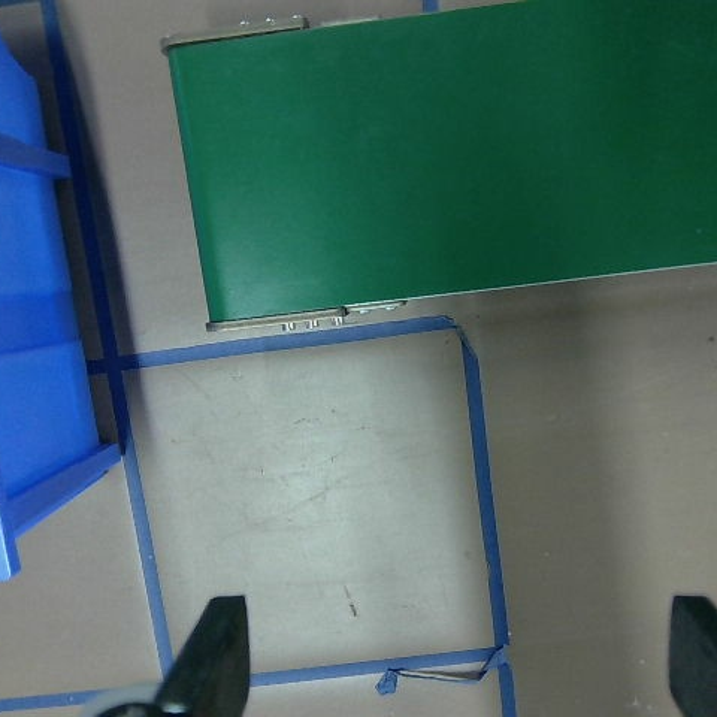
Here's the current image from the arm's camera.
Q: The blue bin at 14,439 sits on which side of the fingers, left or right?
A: left
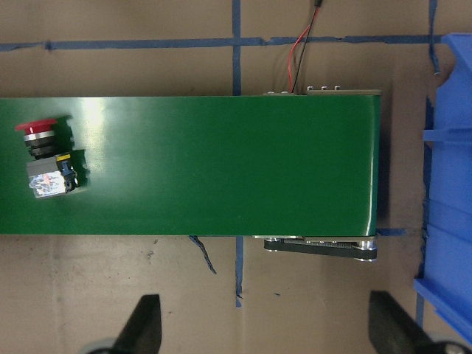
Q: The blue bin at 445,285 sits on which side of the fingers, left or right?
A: right
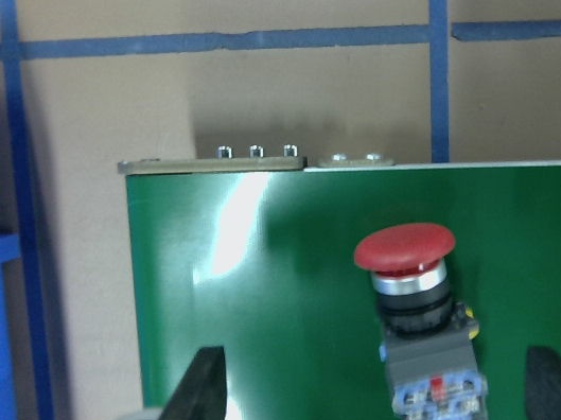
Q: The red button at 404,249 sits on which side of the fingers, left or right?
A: right
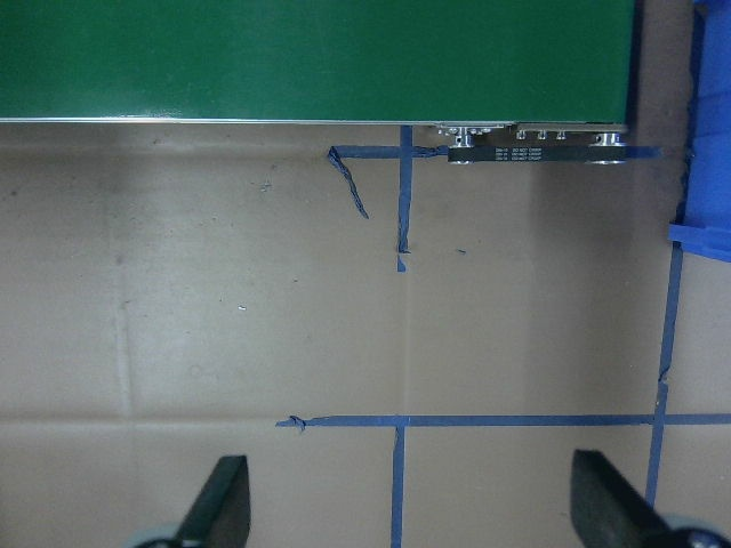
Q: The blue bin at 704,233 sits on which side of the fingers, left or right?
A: right
